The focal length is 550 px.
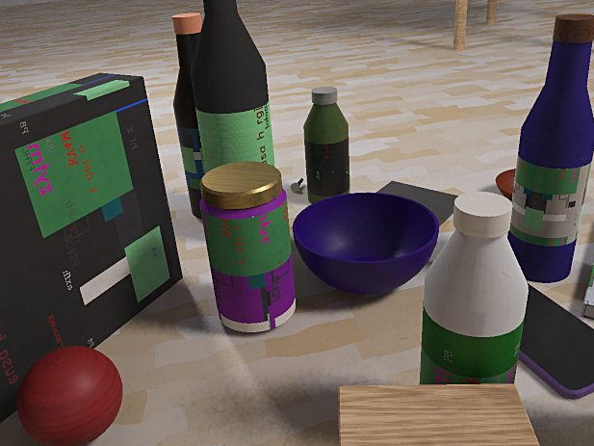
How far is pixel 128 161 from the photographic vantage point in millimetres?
468

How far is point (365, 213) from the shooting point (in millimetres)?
579

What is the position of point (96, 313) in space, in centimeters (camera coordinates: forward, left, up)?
(46.9, 16.9, -7.6)

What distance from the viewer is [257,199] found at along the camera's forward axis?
1.370ft

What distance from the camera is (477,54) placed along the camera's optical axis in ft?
4.43

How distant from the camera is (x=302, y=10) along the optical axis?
2256mm

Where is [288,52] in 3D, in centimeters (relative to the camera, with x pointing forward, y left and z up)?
(152.0, 2.4, 47.1)

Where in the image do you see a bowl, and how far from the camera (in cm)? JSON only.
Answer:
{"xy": [366, 239], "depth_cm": 57.7}

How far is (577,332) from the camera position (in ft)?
1.44

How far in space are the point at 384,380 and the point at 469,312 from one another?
0.14 m

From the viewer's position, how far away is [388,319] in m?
0.48

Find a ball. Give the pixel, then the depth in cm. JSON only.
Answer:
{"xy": [69, 397], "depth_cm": 35.1}

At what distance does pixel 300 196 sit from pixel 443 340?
1.358ft

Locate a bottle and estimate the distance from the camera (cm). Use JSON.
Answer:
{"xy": [555, 157], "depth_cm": 45.5}

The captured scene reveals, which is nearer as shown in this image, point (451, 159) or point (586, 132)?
point (586, 132)

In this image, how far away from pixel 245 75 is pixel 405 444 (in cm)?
37.0

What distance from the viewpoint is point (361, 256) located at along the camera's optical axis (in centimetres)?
56.6

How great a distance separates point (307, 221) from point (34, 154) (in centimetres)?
25.9
